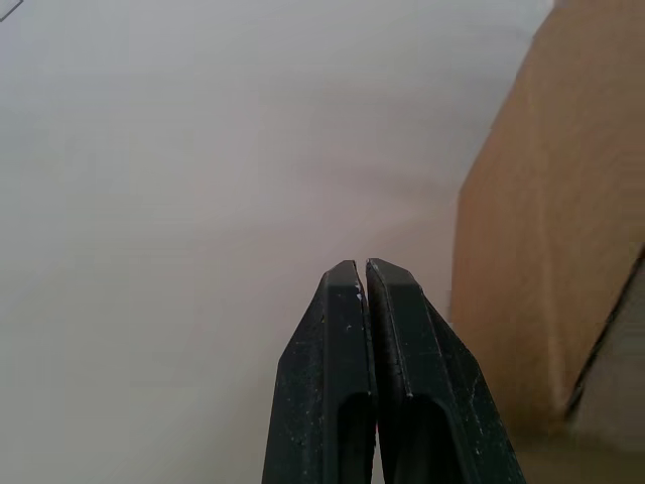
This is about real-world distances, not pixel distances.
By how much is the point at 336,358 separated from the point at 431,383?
0.048 ft

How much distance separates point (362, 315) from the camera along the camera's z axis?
0.07 m

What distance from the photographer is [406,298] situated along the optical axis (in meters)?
0.07

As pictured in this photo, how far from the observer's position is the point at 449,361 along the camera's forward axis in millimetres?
64

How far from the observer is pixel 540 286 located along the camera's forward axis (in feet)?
0.25

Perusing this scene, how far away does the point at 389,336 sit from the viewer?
66mm

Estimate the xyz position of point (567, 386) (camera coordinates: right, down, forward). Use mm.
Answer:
(39, 23, 62)

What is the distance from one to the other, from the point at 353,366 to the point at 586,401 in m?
0.04

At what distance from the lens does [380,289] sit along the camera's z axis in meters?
0.08

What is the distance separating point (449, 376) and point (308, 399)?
0.02 meters

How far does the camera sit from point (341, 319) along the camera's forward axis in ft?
0.23

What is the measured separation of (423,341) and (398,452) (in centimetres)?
1.7

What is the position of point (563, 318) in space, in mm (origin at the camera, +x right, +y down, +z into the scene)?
(41, 13, 67)

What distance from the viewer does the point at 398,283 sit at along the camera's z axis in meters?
0.08

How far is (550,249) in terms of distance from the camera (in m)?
0.08

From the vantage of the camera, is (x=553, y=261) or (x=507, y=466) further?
(x=553, y=261)

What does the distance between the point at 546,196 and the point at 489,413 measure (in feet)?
0.16

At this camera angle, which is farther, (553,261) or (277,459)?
(553,261)

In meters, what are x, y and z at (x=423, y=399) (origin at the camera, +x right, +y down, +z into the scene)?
(0.015, 0.023, 0.057)

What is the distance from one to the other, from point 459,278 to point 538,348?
48 mm
